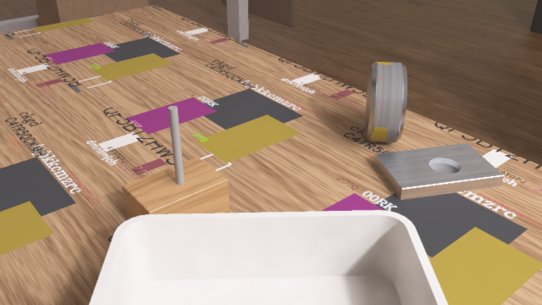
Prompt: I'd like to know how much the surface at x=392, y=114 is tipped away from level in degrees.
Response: 82

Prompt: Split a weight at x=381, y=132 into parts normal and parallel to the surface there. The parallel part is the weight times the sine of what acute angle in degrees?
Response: 67

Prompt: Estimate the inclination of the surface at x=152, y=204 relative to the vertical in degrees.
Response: 89

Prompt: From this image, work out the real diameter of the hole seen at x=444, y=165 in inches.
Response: 1.2

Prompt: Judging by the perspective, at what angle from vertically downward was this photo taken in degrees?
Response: 60

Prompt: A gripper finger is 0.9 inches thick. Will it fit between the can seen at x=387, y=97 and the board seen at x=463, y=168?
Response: No

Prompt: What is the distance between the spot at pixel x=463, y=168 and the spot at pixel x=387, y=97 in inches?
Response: 3.9

